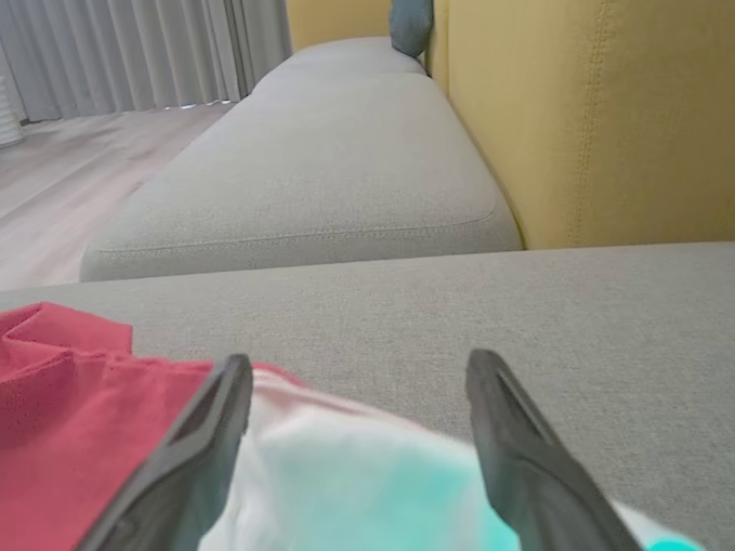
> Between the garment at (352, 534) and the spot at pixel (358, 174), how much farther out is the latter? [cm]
~53.4cm.
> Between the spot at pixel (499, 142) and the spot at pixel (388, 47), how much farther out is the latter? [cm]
~141.4cm.
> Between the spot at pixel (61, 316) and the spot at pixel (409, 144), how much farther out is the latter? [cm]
~59.6cm.
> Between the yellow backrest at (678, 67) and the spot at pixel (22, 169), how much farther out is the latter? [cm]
~209.7cm.
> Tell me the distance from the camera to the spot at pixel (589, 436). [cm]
~24.8cm.
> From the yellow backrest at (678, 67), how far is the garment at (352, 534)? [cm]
~49.6cm.
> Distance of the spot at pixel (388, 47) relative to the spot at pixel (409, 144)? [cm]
~153.1cm.
